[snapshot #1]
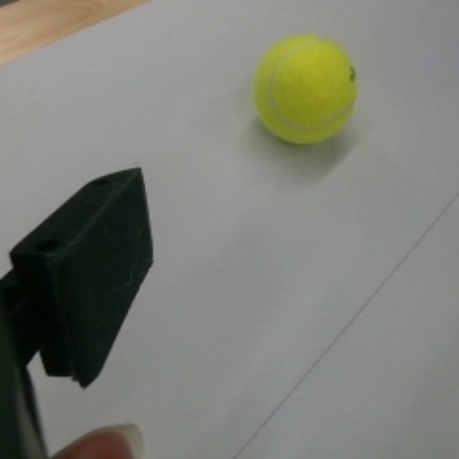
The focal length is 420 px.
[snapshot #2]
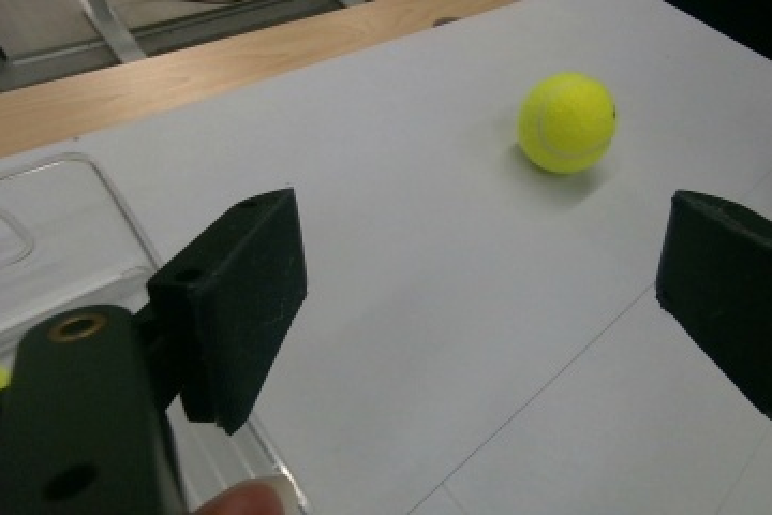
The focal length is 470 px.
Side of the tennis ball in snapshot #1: right.
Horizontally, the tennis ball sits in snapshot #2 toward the right.
